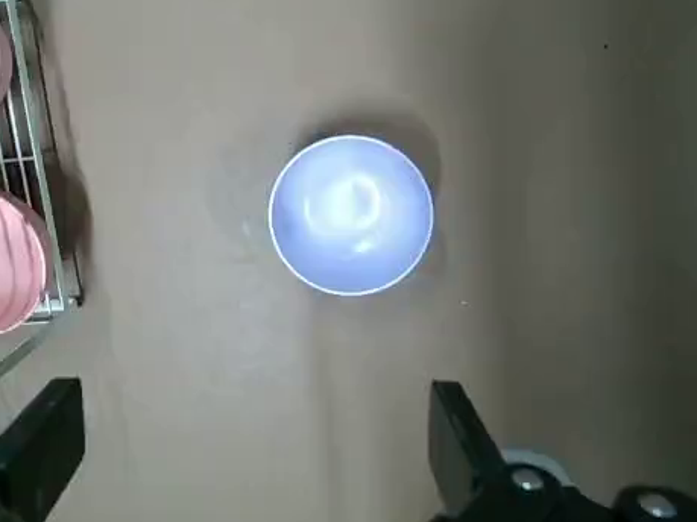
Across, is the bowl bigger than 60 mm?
yes
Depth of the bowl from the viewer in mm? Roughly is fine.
536 mm
